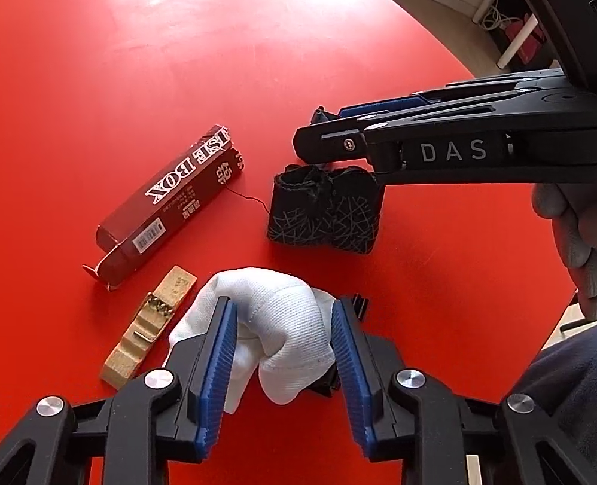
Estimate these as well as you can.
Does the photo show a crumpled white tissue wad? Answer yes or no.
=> yes
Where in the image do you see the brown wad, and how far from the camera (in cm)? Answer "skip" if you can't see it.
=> skip
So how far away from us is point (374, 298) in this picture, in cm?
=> 17.7
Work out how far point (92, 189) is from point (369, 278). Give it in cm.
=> 14.6
